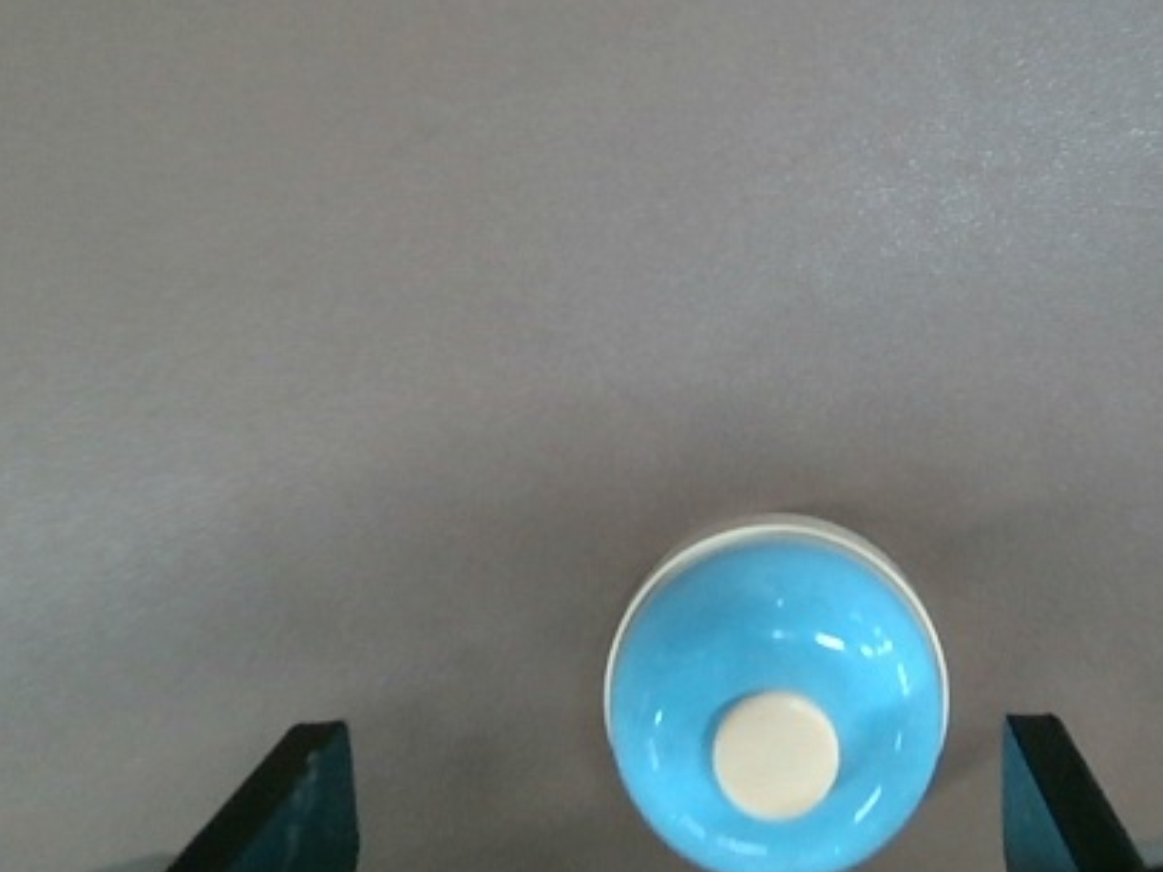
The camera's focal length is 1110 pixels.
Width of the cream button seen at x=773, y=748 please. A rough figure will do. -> Approximately 2 cm
